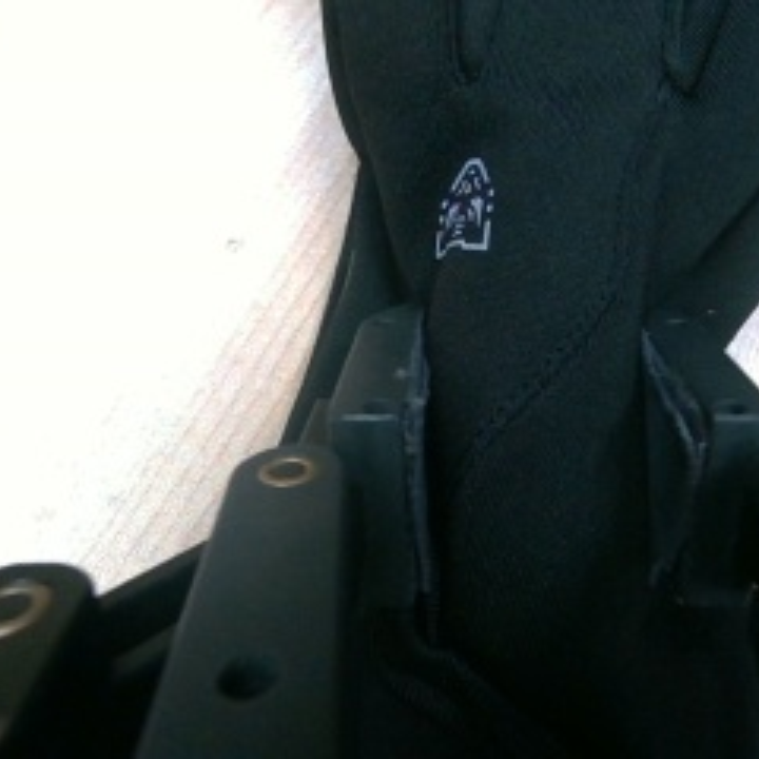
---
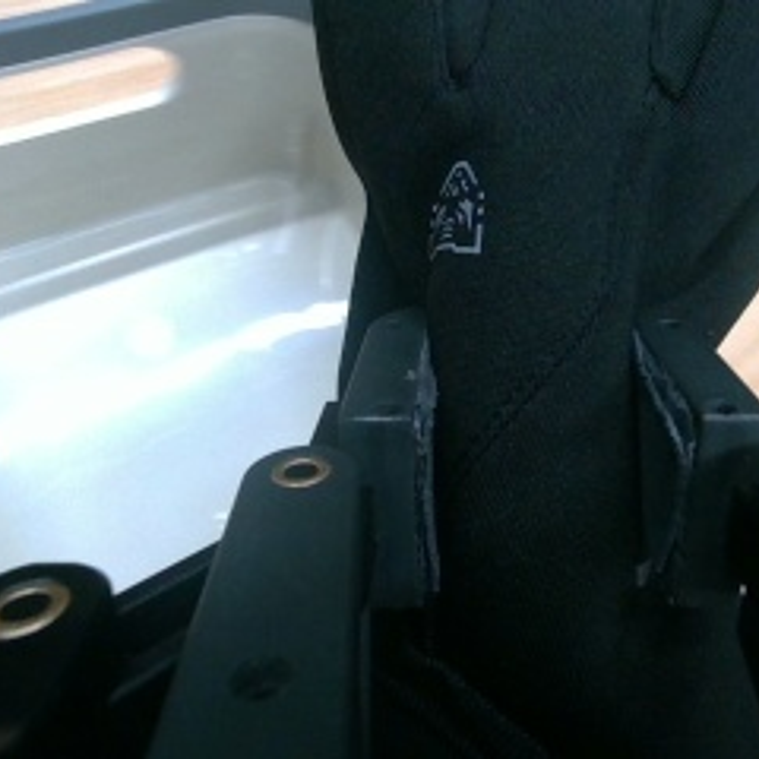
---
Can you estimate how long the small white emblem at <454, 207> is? about 0.013m
